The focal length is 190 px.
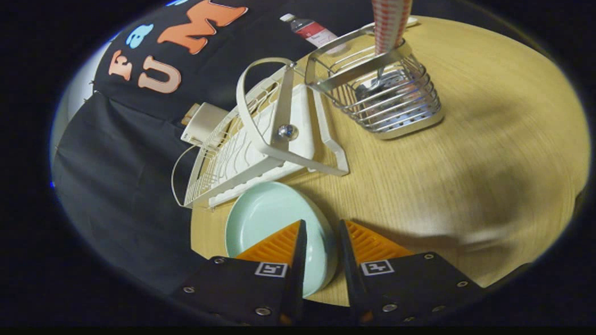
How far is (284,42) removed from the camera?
20.40 inches

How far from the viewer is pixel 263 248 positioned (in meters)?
0.107

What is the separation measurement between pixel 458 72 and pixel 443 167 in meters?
0.146

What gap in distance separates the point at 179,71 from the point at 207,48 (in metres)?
0.200

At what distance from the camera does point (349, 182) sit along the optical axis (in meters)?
0.217

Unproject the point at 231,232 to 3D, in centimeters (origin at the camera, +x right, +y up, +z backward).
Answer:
(-11.5, -12.8, -28.8)

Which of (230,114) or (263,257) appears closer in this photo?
(263,257)

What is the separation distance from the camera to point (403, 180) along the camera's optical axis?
0.555ft

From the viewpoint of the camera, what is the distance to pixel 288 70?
0.867ft

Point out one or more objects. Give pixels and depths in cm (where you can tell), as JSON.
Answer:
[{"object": "spoon", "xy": [389, 13]}, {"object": "small white box", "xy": [204, 121], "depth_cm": 60.0}, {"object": "white dish rack", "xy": [264, 135]}, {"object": "wooden table", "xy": [485, 147]}, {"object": "pale green plate", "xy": [269, 221], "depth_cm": 26.0}, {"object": "wire basket", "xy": [400, 104]}]

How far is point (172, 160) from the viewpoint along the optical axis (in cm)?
95.8

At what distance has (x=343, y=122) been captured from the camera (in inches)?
9.90

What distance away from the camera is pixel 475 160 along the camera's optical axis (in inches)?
4.55

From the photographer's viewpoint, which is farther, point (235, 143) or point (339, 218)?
point (235, 143)

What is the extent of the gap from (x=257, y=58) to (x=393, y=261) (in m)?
0.757

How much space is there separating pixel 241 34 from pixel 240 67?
0.541ft

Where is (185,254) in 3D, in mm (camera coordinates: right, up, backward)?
(-659, -575, -808)

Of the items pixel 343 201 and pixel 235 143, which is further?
pixel 235 143
